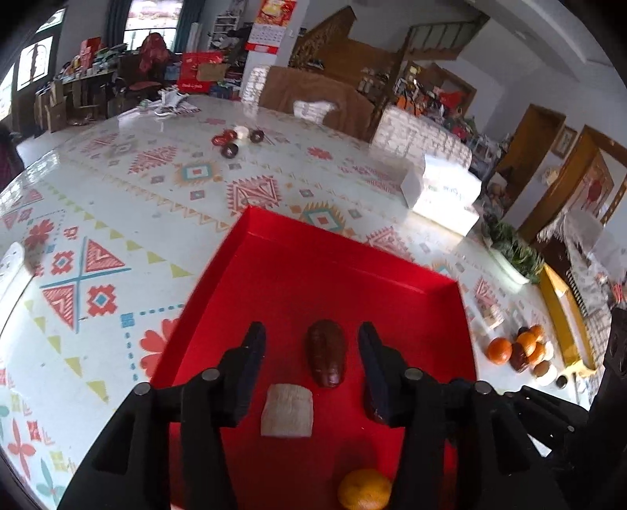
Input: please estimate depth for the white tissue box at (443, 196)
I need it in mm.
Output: 347 millimetres.
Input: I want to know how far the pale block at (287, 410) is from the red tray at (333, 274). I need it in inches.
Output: Around 5.4 inches, point to point.
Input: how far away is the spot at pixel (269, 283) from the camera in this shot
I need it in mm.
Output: Around 199 millimetres.
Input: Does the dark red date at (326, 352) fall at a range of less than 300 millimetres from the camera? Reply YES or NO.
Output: YES.
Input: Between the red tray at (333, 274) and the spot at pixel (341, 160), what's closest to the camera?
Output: Looks like the red tray at (333, 274).
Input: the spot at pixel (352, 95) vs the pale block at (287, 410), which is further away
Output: That's the spot at pixel (352, 95).
